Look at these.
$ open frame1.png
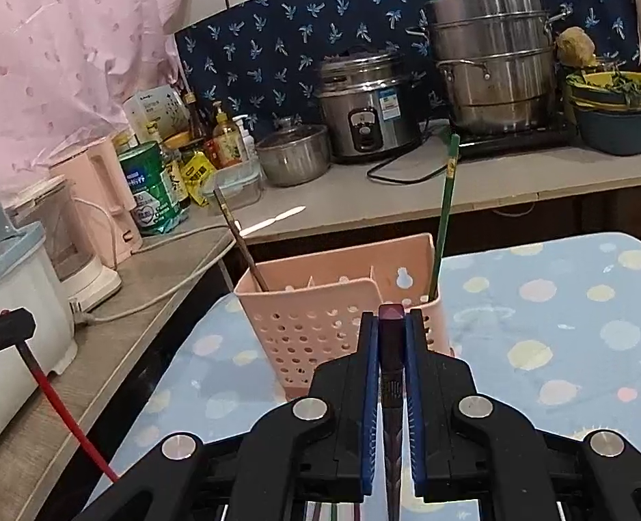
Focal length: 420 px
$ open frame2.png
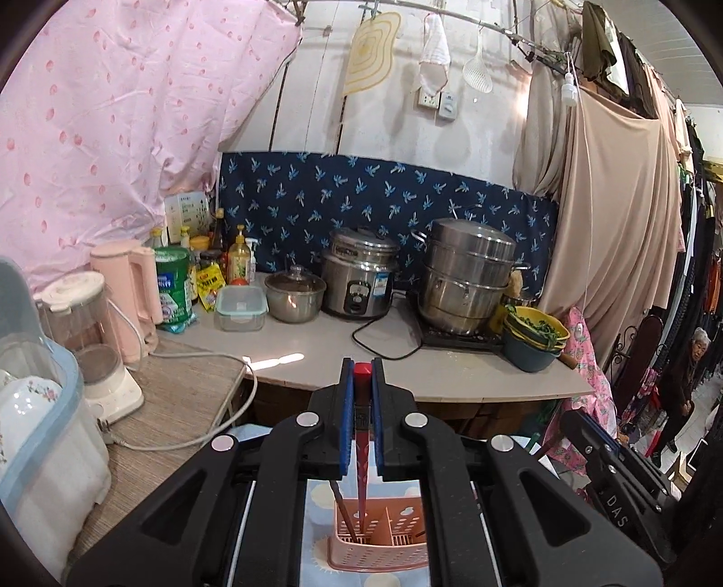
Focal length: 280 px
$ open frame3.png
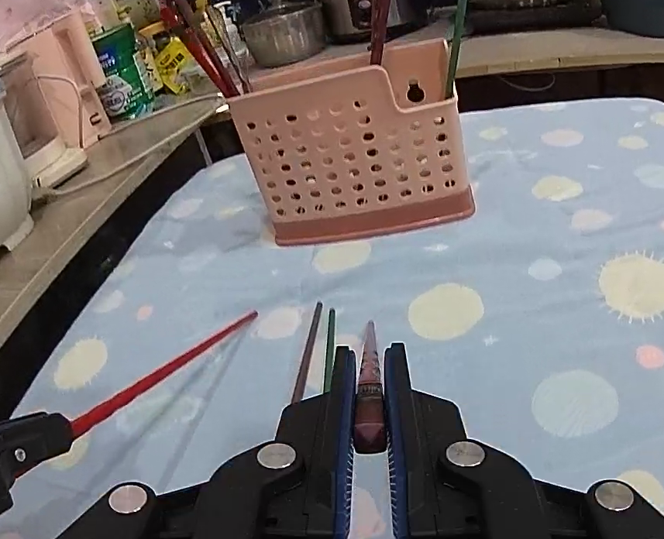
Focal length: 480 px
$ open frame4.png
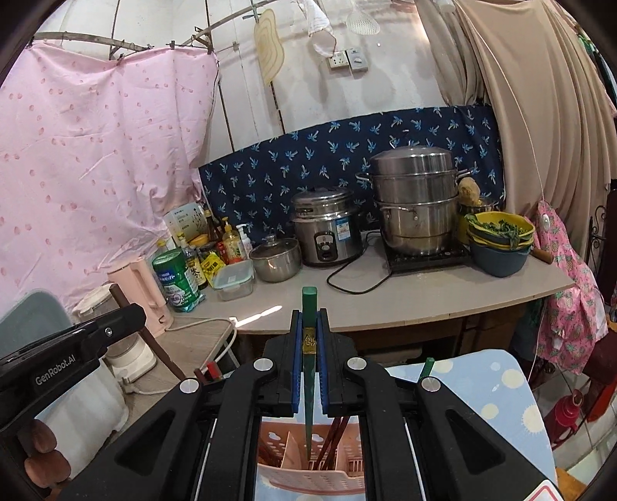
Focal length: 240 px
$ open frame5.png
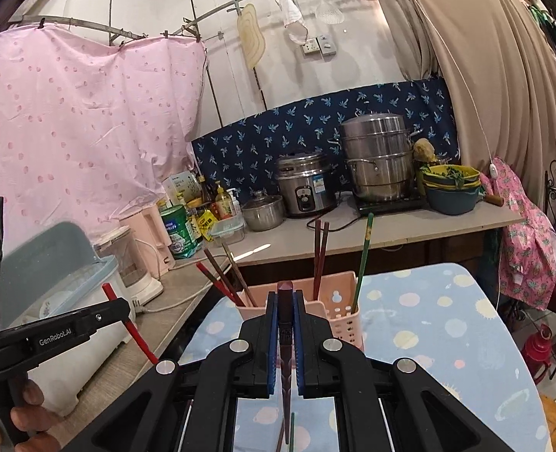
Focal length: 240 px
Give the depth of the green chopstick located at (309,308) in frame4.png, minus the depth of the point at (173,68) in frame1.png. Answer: -1174 millimetres
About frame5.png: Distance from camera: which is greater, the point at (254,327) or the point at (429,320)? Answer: the point at (429,320)
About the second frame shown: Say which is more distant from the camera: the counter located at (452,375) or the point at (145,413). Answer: the counter located at (452,375)
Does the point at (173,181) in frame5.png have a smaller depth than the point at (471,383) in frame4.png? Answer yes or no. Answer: no
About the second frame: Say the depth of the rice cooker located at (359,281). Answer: ~831 millimetres
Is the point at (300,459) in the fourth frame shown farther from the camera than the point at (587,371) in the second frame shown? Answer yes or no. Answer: no
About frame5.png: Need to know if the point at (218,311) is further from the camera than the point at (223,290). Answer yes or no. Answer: yes
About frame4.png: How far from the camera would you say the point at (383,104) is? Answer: ~912 millimetres
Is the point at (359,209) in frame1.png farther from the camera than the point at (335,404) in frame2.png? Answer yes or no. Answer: yes
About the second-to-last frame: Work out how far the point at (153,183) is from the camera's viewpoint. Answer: ~823 millimetres
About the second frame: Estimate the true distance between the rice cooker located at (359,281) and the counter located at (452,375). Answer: ~381 millimetres
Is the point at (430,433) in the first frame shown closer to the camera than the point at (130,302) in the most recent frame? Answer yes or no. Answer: yes
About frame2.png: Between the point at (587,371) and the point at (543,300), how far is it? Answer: ~378 millimetres
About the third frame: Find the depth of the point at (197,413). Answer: ~312 millimetres
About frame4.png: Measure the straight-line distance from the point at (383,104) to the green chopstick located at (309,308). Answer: ~1146 millimetres
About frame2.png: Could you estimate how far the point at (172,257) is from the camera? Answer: ~584 millimetres
